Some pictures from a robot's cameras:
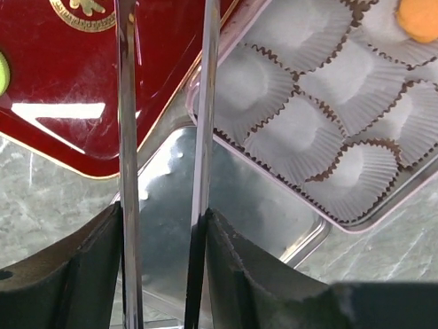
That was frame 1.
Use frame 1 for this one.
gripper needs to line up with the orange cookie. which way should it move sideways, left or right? Right
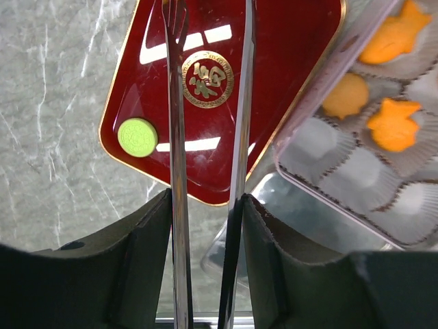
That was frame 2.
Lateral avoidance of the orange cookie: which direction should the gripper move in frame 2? Left
